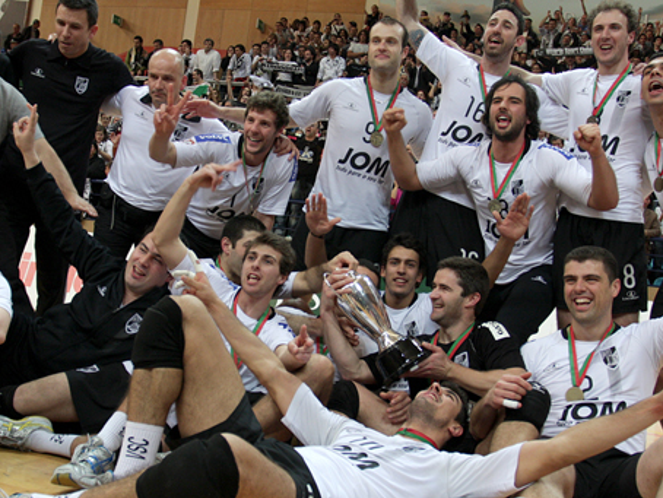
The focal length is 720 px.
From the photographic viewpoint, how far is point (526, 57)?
48.3 feet

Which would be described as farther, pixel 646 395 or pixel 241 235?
pixel 241 235

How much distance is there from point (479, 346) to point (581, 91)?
6.14 ft

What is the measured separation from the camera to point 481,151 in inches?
181

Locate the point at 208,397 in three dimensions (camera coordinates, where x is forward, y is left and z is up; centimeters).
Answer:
(270, 46, -56)

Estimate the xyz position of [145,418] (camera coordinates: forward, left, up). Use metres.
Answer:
(2.74, 0.71, -0.65)

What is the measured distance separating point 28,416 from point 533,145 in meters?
3.39

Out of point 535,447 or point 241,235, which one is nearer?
point 535,447

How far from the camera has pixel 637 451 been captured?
135 inches

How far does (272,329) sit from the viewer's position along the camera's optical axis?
383 cm

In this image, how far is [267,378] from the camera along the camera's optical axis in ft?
9.83

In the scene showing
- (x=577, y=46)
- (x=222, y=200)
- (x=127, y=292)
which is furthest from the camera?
(x=577, y=46)

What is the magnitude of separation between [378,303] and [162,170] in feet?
6.76

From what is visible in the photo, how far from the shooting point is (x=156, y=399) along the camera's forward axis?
2723 mm

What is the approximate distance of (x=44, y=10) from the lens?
21.0 m

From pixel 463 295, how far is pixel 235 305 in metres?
1.25

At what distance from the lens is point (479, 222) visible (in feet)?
15.4

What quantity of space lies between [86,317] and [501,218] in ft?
8.36

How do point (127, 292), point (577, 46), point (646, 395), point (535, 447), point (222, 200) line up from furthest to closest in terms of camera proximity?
point (577, 46), point (222, 200), point (127, 292), point (646, 395), point (535, 447)

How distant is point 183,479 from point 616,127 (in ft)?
11.6

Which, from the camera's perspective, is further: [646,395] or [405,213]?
[405,213]

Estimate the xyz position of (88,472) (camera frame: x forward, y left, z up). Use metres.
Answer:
(2.90, 0.99, -0.91)

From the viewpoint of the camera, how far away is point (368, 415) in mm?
3730
